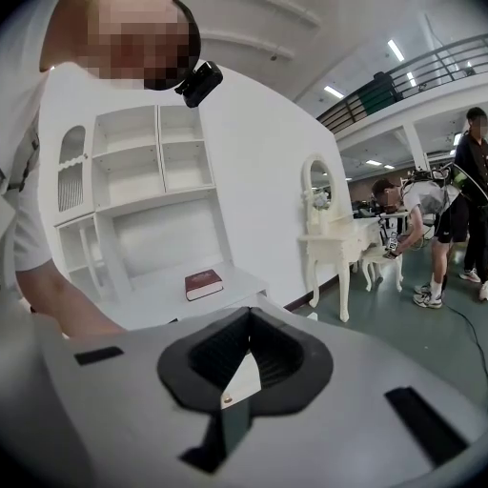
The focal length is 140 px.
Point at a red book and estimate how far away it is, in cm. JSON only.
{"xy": [202, 283], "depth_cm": 59.7}
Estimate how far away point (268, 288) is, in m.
0.593
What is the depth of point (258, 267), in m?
1.208
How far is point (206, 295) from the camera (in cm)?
57.0
